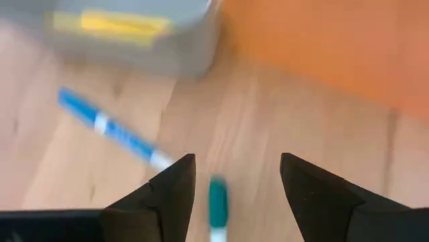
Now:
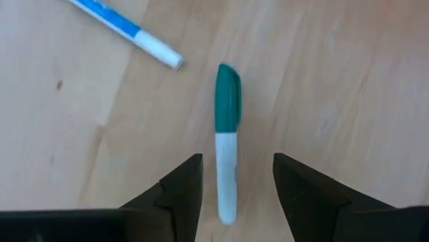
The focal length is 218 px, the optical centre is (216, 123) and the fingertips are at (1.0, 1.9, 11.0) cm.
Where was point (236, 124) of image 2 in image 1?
[225, 221]
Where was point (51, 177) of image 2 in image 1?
out of view
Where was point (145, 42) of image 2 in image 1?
[157, 160]
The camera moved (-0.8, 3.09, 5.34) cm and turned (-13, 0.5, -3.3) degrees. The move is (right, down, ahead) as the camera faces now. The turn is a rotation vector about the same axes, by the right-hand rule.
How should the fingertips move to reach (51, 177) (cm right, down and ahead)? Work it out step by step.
Same point in image 1: out of view, so can't triangulate
Depth ≈ 13.0 cm
Right of the camera ≈ -10.0 cm
Down from the camera ≈ 3.3 cm
From the fingertips = (right, down, depth) - fingertips = (-10.0, 3.3, 13.0) - (1.0, 1.9, 11.0) = (-11.0, 1.4, 2.0) cm
Between the fingers? no
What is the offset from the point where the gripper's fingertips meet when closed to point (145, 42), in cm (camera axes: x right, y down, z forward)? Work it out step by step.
Same point in image 1: (157, 160)
Lens distortion: small
Corrected for the turn = (157, 160) rotated by (13, -0.5, 3.3) degrees = (155, 107)
Disparity in y = 107 - 42 = 65 px
Pixels from centre = 107 - 123 = -16 px
Depth = (focal length × move down - pixels from centre × move ahead) / disparity = (218 × 3.09 - (-16) × 5.34) / 65 = (673.62 - (-85.44)) / 65 = 759.06 / 65 = 11.7 cm
Right of the camera = (x - centre x) × depth / focal length = (145 - 216) × 11.7 / 218 = -3.8 cm
Down from the camera = (y - centre y) × depth / focal length = (42 - 123) × 11.7 / 218 = -4.3 cm
From the fingertips = (right, down, depth) - fingertips = (-3.8, -4.3, 11.7) - (1.0, 1.9, 11.0) = (-4.8, -6.2, 0.7) cm
Between the fingers? no
